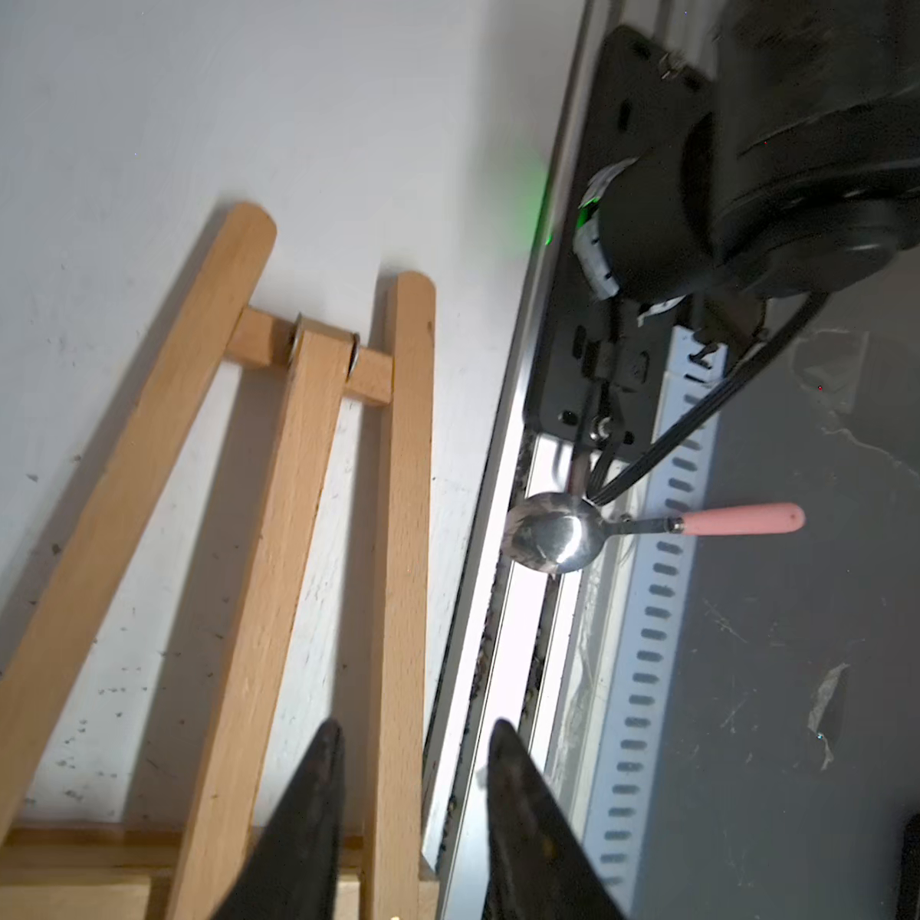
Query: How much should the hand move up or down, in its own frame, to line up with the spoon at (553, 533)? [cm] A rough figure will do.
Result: Move the gripper 6 centimeters down.
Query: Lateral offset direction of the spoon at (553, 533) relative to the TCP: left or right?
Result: Right, that's it.
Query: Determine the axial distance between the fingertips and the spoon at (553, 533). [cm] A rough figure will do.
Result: About 14 centimeters.
